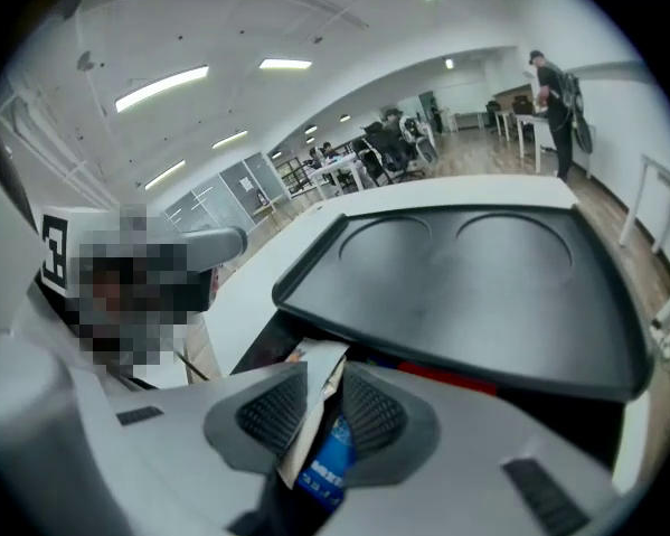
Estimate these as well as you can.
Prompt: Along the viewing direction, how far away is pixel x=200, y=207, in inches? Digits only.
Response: 155.9

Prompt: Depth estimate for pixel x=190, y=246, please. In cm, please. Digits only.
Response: 9.2

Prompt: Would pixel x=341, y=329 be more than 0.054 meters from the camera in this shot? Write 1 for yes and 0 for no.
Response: 1

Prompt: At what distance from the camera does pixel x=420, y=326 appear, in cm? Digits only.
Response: 7.8

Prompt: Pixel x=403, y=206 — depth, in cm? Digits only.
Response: 34.7

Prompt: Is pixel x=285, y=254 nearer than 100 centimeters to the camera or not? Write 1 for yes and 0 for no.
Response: 1

